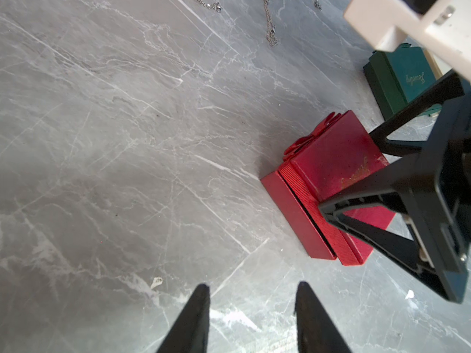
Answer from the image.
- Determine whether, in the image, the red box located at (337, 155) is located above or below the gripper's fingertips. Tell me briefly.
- In the image, the red box located at (337, 155) is above the gripper's fingertips.
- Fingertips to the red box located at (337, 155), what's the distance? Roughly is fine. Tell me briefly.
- Measured at the fingertips, my distance to the red box located at (337, 155) is 0.13 m.
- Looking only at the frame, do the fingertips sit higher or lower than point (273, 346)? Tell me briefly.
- The fingertips are higher in the frame.
